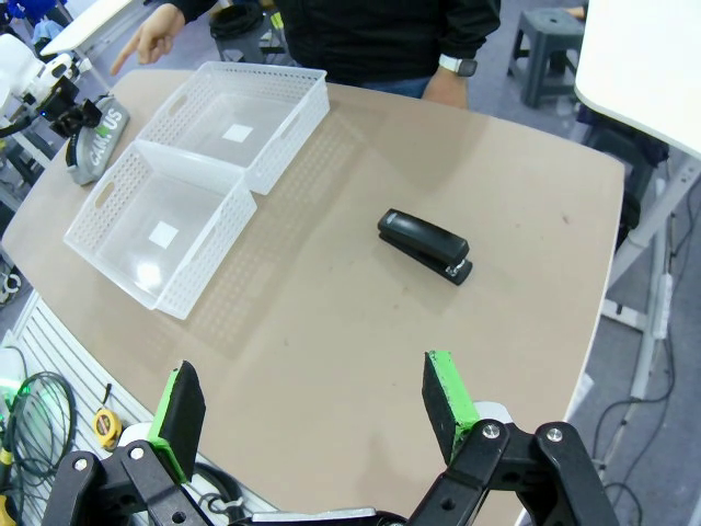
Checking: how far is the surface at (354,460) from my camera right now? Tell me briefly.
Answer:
Somewhere near 38.7 centimetres.
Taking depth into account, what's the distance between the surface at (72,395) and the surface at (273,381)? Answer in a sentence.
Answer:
My estimate is 54.4 centimetres.
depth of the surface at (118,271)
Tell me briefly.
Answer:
About 56.1 centimetres from the camera.
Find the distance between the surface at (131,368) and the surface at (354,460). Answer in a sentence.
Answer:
The distance is about 33.3 centimetres.
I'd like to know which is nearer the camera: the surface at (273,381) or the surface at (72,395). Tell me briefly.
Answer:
The surface at (273,381).
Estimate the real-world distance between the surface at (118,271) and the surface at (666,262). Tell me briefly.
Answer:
Just about 177.1 centimetres.
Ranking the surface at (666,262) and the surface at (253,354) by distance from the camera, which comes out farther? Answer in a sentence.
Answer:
The surface at (666,262) sits farther back.
